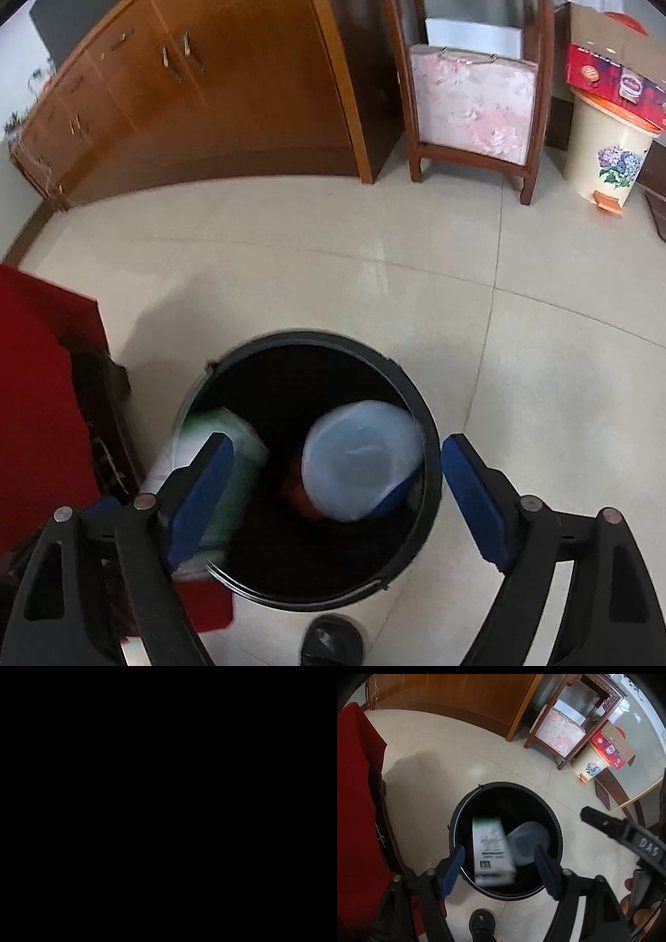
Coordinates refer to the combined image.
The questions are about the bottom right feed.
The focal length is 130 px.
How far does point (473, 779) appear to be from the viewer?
54.9 cm

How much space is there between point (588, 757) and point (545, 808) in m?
0.80

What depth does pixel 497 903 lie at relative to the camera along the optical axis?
38.0 centimetres

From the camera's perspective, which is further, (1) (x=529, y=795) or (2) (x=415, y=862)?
(2) (x=415, y=862)

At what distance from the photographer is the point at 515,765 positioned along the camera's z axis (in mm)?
659

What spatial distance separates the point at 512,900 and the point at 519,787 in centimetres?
23.7

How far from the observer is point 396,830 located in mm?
370

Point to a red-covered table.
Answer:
[355, 798]

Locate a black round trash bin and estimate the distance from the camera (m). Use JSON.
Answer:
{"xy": [558, 837], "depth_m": 0.266}

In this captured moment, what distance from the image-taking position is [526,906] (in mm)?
398

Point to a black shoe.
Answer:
[482,924]

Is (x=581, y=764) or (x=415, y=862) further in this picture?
(x=581, y=764)

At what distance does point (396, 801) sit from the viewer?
40.8 centimetres

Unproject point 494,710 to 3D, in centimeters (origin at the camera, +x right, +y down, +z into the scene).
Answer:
(-1.9, -63.0, 57.2)

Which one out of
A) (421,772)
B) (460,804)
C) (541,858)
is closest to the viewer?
(541,858)

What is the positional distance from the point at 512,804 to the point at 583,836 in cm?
57.6

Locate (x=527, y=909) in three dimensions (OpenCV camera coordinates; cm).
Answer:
(12.1, 38.5, 39.4)

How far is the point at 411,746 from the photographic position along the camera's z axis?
0.53 m

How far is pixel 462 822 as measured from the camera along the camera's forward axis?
0.24 meters

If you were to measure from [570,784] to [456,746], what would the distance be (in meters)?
0.77
